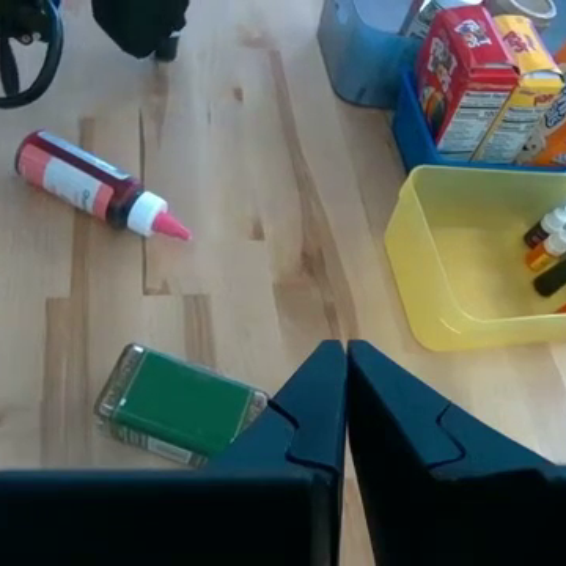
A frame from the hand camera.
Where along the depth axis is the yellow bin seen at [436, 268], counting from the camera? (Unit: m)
0.331 m
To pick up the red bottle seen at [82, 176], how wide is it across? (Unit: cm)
3.3 cm
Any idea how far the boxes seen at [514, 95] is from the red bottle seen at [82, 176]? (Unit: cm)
30.2 cm
